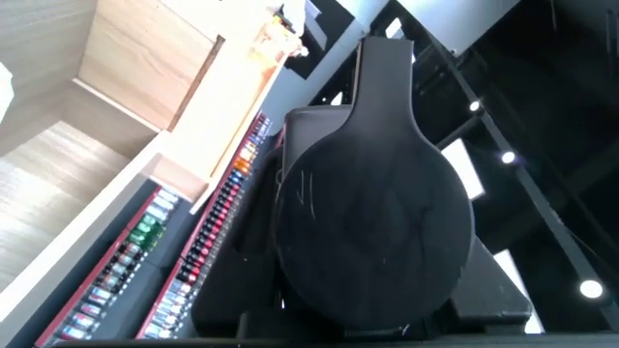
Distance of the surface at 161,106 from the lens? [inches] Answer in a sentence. The surface at 161,106 sits 31.4 in from the camera.
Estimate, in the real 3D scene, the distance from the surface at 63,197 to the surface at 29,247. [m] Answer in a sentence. The estimated distance from the surface at 29,247 to the surface at 63,197 is 0.123 m.
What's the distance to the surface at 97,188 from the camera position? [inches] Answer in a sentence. The z-distance from the camera to the surface at 97,188 is 29.0 in.
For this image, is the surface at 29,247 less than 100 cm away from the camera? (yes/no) Yes
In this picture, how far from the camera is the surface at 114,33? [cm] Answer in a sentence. The surface at 114,33 sits 70.3 cm from the camera.
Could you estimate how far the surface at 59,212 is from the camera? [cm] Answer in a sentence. In this image, the depth of the surface at 59,212 is roughly 65.3 cm.
